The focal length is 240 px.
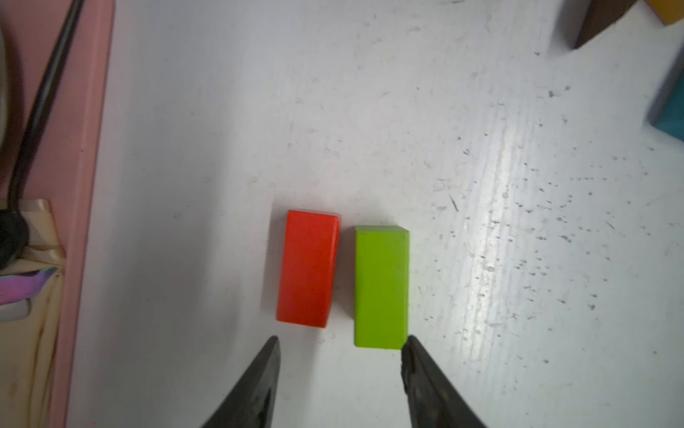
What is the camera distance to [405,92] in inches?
6.19

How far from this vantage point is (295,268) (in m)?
0.134

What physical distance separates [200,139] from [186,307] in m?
0.112

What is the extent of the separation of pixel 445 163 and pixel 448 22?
8.5 cm

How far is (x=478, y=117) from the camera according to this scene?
6.06 inches

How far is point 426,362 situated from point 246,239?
0.132 meters

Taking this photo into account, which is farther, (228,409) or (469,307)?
(469,307)

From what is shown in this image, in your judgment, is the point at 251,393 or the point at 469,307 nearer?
the point at 251,393

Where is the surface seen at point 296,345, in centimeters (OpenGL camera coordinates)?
(-3.0, -8.7, -16.5)

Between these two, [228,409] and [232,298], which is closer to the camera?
[228,409]

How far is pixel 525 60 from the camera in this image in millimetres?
151

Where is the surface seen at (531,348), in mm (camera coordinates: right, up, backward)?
(122, -83, -153)

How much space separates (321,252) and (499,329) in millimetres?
125

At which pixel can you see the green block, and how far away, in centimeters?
(382, 286), 13.1 centimeters

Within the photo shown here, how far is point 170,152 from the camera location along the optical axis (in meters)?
0.171

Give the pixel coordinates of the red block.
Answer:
[306, 269]

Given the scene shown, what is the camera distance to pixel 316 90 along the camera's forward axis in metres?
0.162

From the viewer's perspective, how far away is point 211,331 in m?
0.170

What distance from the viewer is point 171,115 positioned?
17.1 cm
